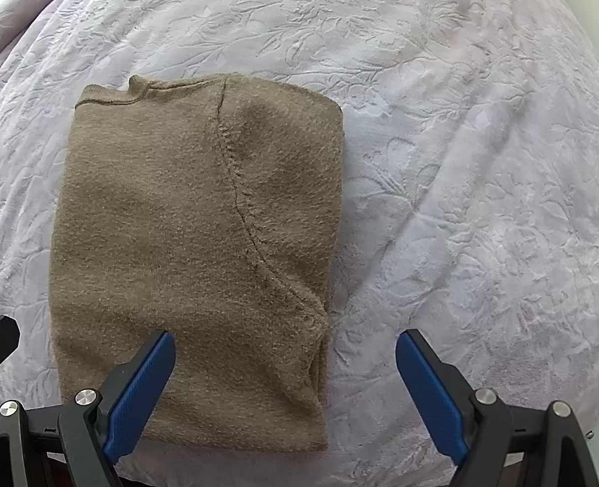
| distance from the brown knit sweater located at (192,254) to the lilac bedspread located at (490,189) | 24.2 cm |
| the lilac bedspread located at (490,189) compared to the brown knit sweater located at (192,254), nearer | the brown knit sweater |
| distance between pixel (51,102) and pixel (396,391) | 44.1 cm |
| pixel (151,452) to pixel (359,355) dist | 18.3 cm |
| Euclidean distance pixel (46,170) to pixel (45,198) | 3.2 cm |
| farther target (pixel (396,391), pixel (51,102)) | pixel (51,102) |
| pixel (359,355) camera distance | 19.4 cm |
